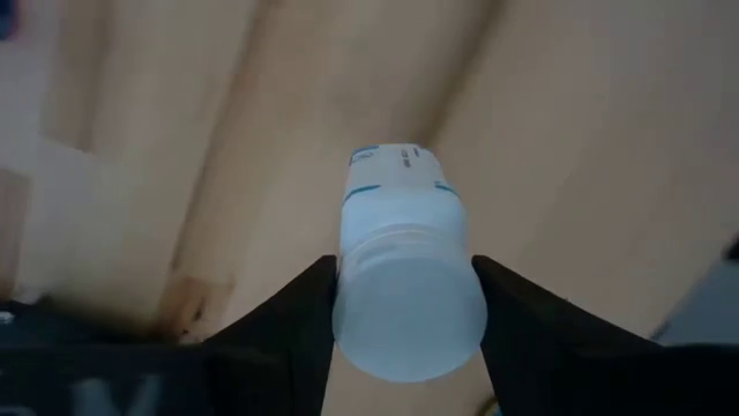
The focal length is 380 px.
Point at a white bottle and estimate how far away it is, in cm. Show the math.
Pixel: (409, 307)
Edge pixels: (341, 263), (470, 263)
Size in pixels = 470 - 341 = 129 px
Actual size ~ 3.2 cm
Depth = focal length * actual size / size in pixels = 380 * 3.2 / 129 = 9.4 cm
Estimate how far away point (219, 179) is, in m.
0.238
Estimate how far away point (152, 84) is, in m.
0.215
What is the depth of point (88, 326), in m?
0.253
